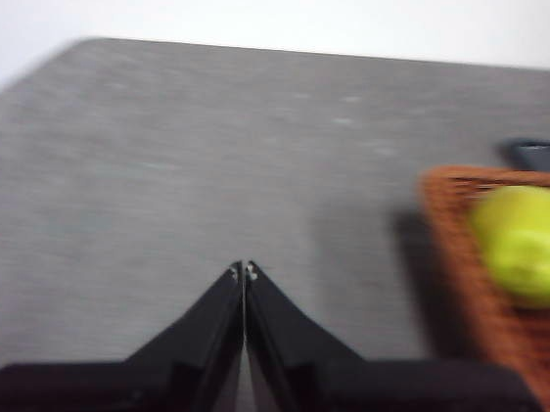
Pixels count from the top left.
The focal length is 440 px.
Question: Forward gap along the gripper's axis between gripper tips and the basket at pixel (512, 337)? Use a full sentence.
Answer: To be level with the basket at pixel (512, 337), the gripper must still advance 4.2 centimeters.

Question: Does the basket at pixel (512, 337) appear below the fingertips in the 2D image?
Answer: Yes.

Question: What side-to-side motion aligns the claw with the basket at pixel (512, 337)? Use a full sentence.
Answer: Lining my fingers up with the basket at pixel (512, 337) takes a sideways move of 11.5 centimeters to the right.

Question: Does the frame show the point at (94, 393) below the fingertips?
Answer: Yes.

